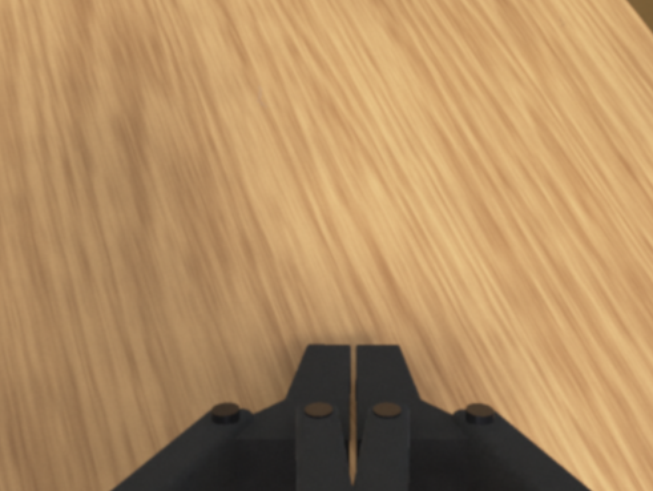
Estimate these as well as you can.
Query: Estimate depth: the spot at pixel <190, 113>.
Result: Somewhere near 0.166 m.
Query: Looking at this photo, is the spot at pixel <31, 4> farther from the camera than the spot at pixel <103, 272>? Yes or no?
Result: yes
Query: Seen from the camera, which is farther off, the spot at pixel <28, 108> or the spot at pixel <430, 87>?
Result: That's the spot at pixel <430, 87>.
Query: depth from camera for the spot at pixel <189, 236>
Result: The depth is 0.149 m.
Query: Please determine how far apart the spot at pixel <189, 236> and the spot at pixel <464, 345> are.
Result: I'd say 0.074 m.
